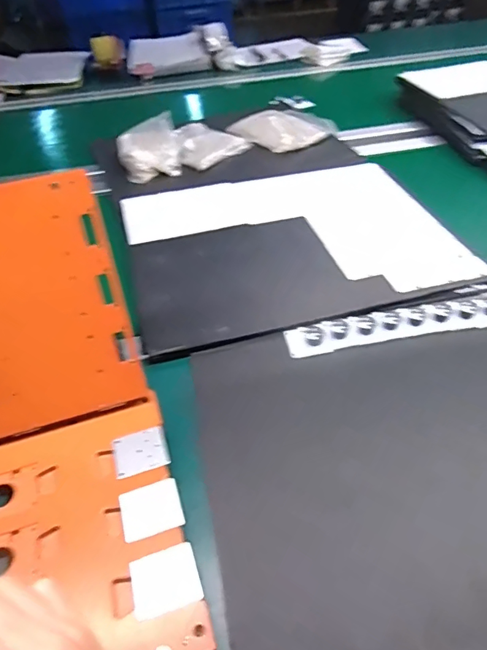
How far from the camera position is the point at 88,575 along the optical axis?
376 millimetres

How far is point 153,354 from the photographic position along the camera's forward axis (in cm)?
56.5

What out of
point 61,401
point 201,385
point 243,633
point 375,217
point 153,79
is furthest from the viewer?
point 153,79

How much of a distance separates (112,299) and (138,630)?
0.936ft

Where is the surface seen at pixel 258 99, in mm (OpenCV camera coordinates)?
(43, -646, 1326)

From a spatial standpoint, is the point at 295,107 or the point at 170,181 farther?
the point at 295,107

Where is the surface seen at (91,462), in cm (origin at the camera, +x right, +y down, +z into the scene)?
(-14.6, 13.1, 44.2)

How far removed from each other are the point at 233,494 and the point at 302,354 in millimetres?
188

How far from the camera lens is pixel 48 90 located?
1.258 m

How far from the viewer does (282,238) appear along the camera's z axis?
723mm

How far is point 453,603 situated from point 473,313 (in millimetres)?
339

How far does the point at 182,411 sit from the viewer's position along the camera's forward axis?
51.4cm

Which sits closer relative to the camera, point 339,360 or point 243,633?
point 243,633

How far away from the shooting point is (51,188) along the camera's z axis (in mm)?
438

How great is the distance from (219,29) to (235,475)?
137.6 cm

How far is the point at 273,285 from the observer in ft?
2.181

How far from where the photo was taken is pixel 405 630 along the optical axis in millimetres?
369

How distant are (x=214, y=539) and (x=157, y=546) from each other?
2.32 inches

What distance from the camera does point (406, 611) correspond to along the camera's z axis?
38.2 centimetres

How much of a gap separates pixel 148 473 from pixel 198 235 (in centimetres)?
41.3

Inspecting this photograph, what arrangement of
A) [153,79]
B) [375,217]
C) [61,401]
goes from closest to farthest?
[61,401] → [375,217] → [153,79]

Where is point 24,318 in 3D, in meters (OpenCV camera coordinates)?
(-0.213, -0.006, 0.449)

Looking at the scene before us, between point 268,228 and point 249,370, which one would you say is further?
point 268,228
